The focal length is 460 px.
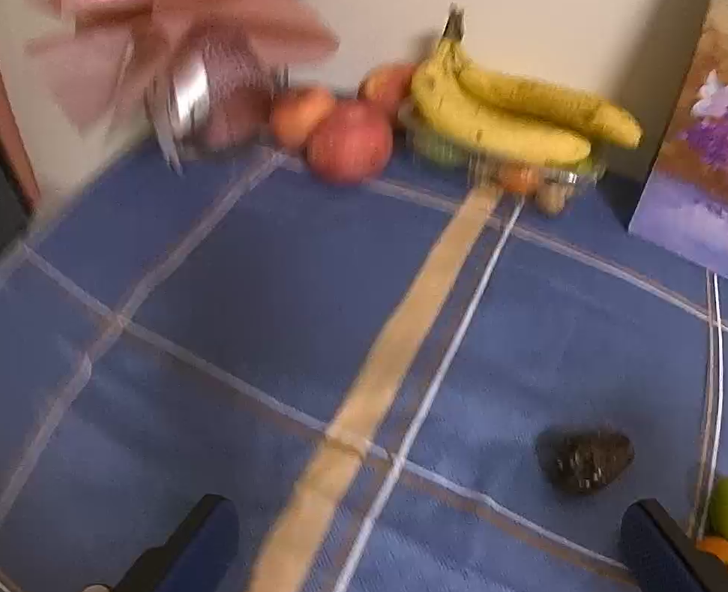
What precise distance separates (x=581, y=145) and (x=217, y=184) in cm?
33.3

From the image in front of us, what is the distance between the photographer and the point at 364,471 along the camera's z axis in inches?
9.54

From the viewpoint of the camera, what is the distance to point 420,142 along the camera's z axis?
0.401 metres

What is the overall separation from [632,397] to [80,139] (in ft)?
1.998

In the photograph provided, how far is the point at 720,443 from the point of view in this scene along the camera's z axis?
235 millimetres

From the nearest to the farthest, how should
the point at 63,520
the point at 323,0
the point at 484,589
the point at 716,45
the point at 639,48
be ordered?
1. the point at 484,589
2. the point at 63,520
3. the point at 716,45
4. the point at 639,48
5. the point at 323,0

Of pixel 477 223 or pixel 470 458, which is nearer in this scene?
pixel 470 458

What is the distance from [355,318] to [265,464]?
0.114m

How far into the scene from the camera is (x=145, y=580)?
0.066m

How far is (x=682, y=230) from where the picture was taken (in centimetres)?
34.1

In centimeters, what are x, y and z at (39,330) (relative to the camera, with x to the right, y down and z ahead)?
(-27.6, 1.7, 31.8)

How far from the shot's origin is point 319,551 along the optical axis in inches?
8.42

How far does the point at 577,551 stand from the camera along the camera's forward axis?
20.5cm

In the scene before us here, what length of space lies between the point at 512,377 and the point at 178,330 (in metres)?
0.231

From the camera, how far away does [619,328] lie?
0.299 meters

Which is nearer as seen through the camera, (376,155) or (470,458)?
(470,458)

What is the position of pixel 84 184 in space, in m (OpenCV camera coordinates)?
(-0.322, -0.136, 0.448)

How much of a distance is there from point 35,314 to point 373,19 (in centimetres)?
44.0

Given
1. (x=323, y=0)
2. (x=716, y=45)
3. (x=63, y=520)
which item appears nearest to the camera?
(x=63, y=520)

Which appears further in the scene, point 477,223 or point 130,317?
point 477,223

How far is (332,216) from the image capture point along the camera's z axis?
0.381 m

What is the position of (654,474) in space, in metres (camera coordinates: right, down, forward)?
(0.179, 0.107, 0.228)

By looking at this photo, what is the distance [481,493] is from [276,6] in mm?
361
